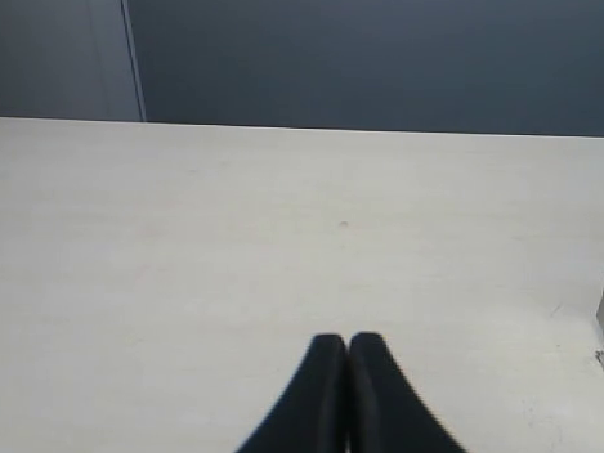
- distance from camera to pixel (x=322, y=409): 3.5 inches
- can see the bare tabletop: 1
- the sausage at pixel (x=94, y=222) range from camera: not in frame
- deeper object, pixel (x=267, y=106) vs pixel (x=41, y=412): pixel (x=267, y=106)
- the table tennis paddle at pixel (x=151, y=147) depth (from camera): table tennis paddle not visible
